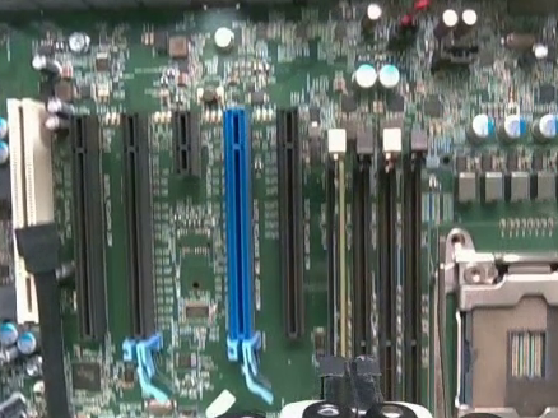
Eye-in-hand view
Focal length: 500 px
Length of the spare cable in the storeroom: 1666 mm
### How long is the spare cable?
The spare cable is 1666 mm long.

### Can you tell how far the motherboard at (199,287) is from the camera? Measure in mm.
Approx. 209 millimetres

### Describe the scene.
A green circuit board fills the view, with long upright slots in black, blue and cream. A metal-framed socket sits at the right, and small electronic components are scattered all over the board. Part of the gripper shows at the bottom edge.

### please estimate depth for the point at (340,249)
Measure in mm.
Approx. 200 millimetres

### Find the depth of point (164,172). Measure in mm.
Approx. 208 millimetres

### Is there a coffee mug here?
No, there is no coffee mug in view.

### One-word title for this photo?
Motherboard

